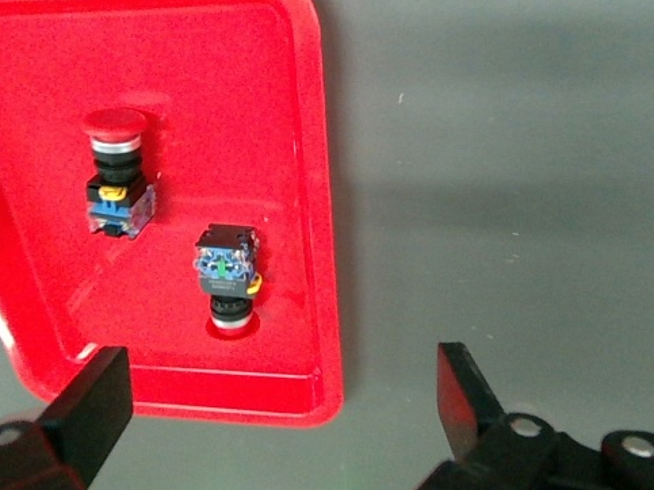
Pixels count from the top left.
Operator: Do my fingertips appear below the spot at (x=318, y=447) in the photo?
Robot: No
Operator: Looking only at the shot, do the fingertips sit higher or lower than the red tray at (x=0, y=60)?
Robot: Lower
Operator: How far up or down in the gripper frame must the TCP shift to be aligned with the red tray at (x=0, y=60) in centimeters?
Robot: Up 12.3 centimeters
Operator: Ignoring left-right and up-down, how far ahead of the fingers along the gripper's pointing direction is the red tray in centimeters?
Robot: ~17.7 centimeters
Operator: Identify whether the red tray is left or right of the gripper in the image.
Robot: Left
